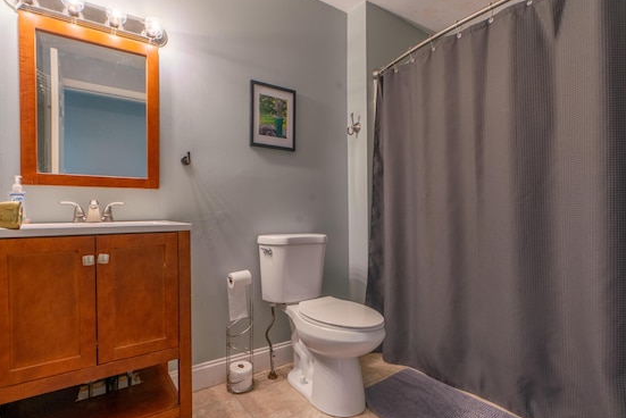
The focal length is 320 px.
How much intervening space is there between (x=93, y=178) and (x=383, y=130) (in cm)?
156

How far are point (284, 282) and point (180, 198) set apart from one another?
685mm

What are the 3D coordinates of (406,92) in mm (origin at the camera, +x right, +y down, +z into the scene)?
(539, -676, 1892)

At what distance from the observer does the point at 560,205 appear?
4.24 ft

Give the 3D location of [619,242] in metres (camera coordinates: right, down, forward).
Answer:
(1.06, 0.12, 1.14)

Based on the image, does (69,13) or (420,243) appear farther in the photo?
(420,243)

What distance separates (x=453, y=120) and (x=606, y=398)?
1261 millimetres

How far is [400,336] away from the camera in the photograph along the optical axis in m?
1.89

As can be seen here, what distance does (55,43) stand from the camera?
133 cm

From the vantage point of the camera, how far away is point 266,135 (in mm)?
1872

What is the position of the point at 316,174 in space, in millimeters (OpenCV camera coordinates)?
(20, -222, 2084)

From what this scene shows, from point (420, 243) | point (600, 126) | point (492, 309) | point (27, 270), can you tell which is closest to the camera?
point (27, 270)

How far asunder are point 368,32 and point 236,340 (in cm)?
206

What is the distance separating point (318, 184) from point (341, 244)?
44 centimetres

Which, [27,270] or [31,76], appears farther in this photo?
[31,76]

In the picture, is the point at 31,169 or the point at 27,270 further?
the point at 31,169

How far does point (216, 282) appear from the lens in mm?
1698

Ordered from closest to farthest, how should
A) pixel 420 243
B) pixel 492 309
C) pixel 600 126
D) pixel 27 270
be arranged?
pixel 27 270 < pixel 600 126 < pixel 492 309 < pixel 420 243

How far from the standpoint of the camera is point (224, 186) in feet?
5.68

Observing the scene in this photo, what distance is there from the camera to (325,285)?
6.88 feet

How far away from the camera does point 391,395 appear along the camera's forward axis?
159 cm

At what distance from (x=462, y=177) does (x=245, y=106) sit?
1.21 m

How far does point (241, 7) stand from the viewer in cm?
179
